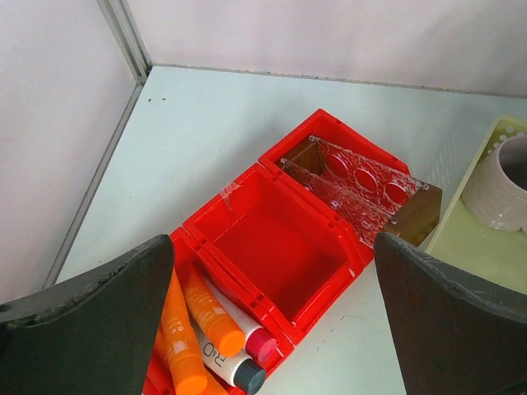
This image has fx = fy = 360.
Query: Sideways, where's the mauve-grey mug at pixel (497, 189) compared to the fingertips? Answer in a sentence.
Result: The side-to-side move that centers the gripper on the mauve-grey mug at pixel (497, 189) is 271 millimetres right.
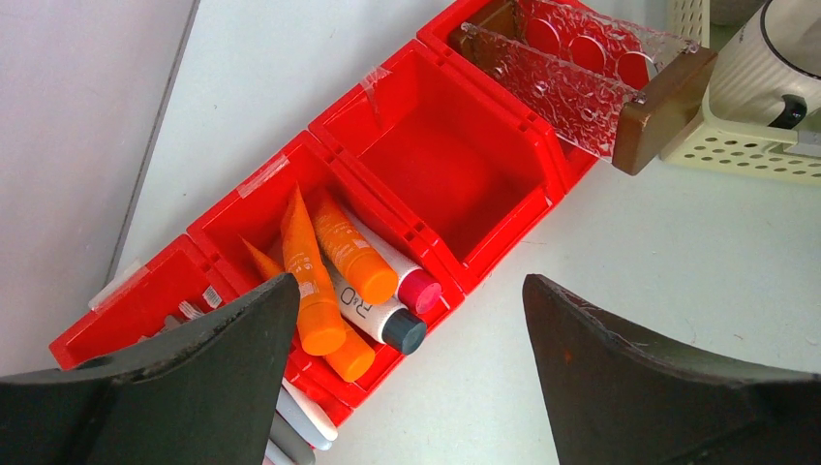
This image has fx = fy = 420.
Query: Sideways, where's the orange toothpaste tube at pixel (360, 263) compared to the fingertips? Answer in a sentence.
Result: The side-to-side move that centers the gripper on the orange toothpaste tube at pixel (360, 263) is 34 millimetres left.
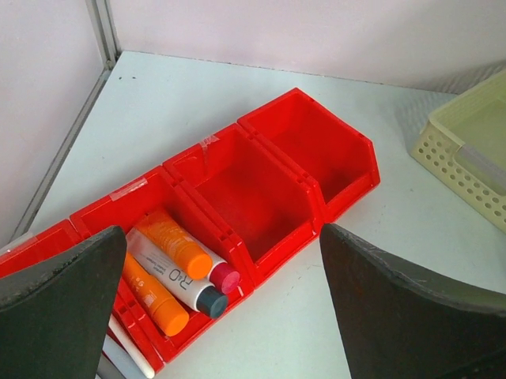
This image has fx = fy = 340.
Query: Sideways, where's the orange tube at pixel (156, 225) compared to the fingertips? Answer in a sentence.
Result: The side-to-side move that centers the gripper on the orange tube at pixel (156, 225) is 79 millimetres left.
